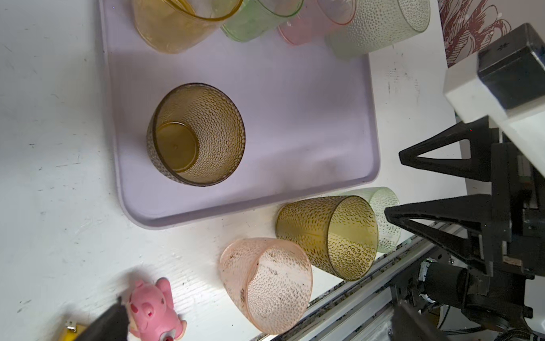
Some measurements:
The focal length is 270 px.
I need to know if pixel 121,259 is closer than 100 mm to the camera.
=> No.
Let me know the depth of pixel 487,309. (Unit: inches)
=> 16.6
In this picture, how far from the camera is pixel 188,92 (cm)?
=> 20.5
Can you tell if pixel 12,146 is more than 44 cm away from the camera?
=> No.
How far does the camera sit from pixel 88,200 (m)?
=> 0.222
